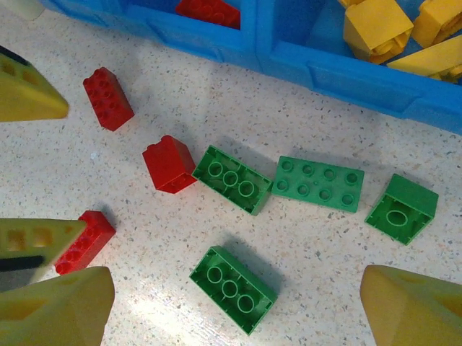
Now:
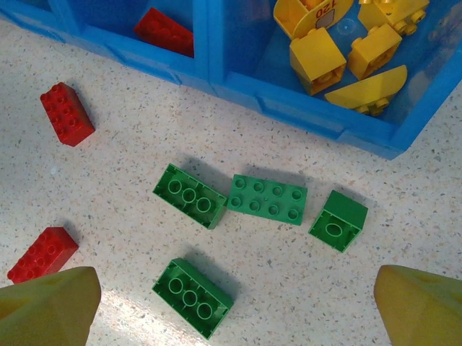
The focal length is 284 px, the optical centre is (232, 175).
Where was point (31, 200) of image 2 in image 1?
[72, 185]
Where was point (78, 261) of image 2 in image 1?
[115, 246]
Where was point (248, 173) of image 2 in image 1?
[295, 156]
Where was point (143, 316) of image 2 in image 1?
[179, 306]
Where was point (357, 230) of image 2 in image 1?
[428, 218]
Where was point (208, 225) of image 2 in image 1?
[250, 211]
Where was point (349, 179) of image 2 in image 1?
[413, 163]
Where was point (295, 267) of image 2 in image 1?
[348, 261]
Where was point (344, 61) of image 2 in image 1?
[411, 25]
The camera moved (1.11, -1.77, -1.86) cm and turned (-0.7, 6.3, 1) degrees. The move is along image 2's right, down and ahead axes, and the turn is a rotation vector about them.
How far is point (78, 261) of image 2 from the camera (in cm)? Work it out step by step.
In image 1: (115, 246)
Lens distortion: small
Without the rotation = (115, 246) rotated by (0.7, -6.3, -1) degrees = (78, 248)
Parallax in y = 248 - 261 = -13 px
Pixels from centre = 248 - 175 = 73 px
Depth = (focal length * move down - pixels from centre * move ahead) / parallax = (284 * (-1.77) - 73 * (-1.86)) / (-13) = (-502.68 - (-135.78)) / (-13) = -366.9 / (-13) = 28.2 cm
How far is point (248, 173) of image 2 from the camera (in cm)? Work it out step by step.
In image 1: (295, 156)
Lens distortion: small
Without the rotation = (295, 156) rotated by (0.7, -6.3, -1) degrees = (263, 152)
Parallax in y = 152 - 173 = -21 px
Pixels from centre = 152 - 175 = -23 px
Depth = (focal length * move down - pixels from centre * move ahead) / parallax = (284 * (-1.77) - (-23) * (-1.86)) / (-21) = (-502.68 - 42.78) / (-21) = -545.46 / (-21) = 26.0 cm
